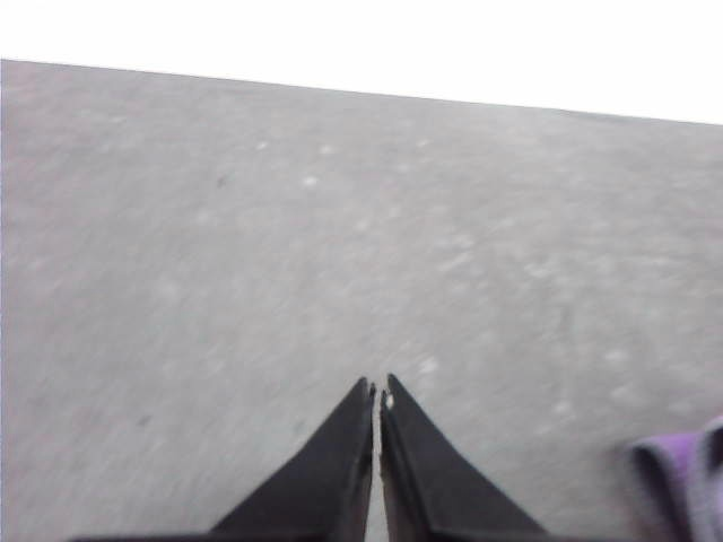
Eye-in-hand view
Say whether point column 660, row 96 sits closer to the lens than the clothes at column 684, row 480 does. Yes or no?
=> no
